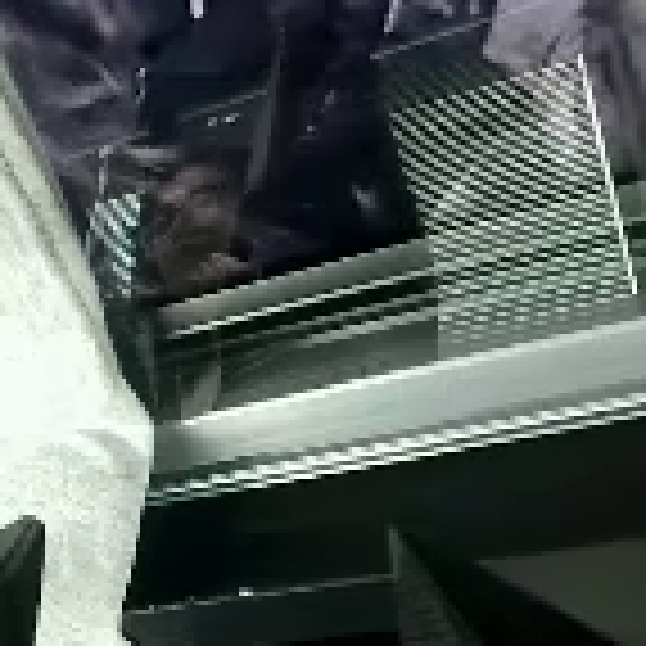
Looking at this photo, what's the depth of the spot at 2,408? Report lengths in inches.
11.3 inches
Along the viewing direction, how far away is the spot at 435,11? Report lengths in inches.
8.3 inches
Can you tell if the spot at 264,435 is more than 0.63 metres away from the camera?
no
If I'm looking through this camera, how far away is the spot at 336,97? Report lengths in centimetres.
22.4 centimetres
